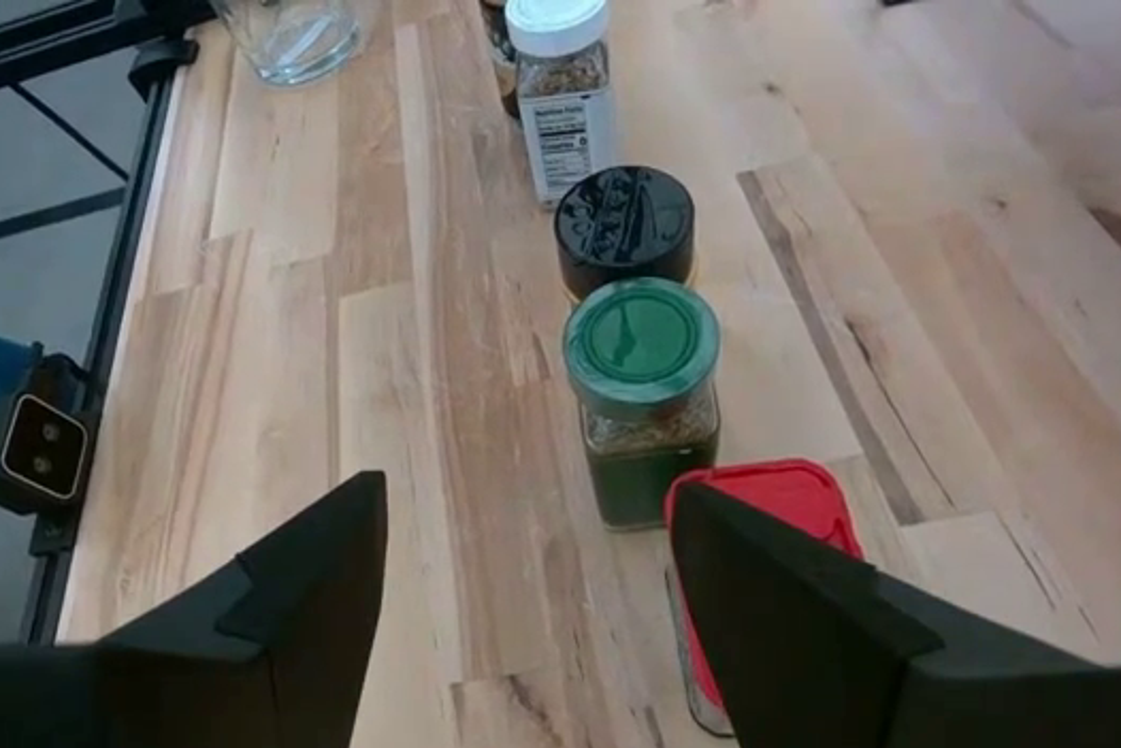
[request] What's the depth of the red tin in this frame? (in cm) Just the number.
[reply] 19.2
[request] I'm about to grab the black-lidded jar near (623, 224). How wide is it? (in cm) Just the number.
[reply] 4.3
[request] i need the depth for the green-lidded jar near (642, 395)
(in cm) Just the number.
[reply] 19.2
